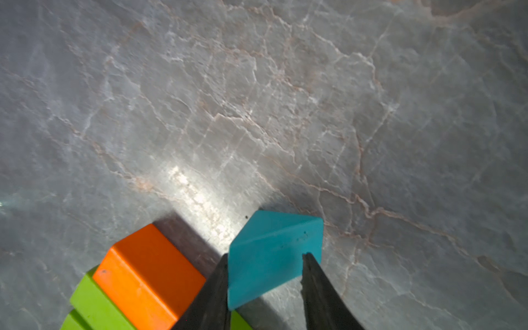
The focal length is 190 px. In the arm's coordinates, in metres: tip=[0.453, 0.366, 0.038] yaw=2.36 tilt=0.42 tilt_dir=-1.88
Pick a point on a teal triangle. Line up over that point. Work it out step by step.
Teal triangle: pixel (274, 237)
Spot straight below the gripper: (266, 265)
Gap right in the picture ≈ 0.004 m
Gap up in the picture ≈ 0.017 m
Picture right, in the arm's axes = (cos(yaw), sin(yaw)) = (cos(2.36), sin(2.36)) = (-0.710, 0.704)
Picture up, in the arm's axes = (-sin(yaw), cos(yaw)) = (-0.704, -0.710)
Move = gap right × picture right + gap up × picture up = 0.004 × (-0.710, 0.704) + 0.017 × (-0.704, -0.710) = (-0.015, -0.009) m
New position = tip + move = (0.453, 0.366) + (-0.015, -0.009) = (0.438, 0.357) m
Distance to move = √((-0.015)² + (-0.009)²) = 0.017 m
Already lined up (within 0.02 m)? 0.017 < 0.02, so yes
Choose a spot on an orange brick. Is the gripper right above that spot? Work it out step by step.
Orange brick: pixel (146, 271)
Spot straight below the gripper: (266, 265)
Gap right in the picture ≈ -0.073 m
Gap up in the picture ≈ -0.013 m
Picture right, in the arm's axes = (cos(yaw), sin(yaw)) = (cos(2.36), sin(2.36)) = (-0.710, 0.704)
Picture up, in the arm's axes = (-sin(yaw), cos(yaw)) = (-0.704, -0.710)
Move = gap right × picture right + gap up × picture up = -0.073 × (-0.710, 0.704) + (-0.013) × (-0.704, -0.710) = (0.061, -0.042) m
New position = tip + move = (0.453, 0.366) + (0.061, -0.042) = (0.514, 0.324) m
Distance to move = √(0.061² + (-0.042)²) = 0.074 m
Lined up (within 0.02 m)? 0.074 ≥ 0.02, so no
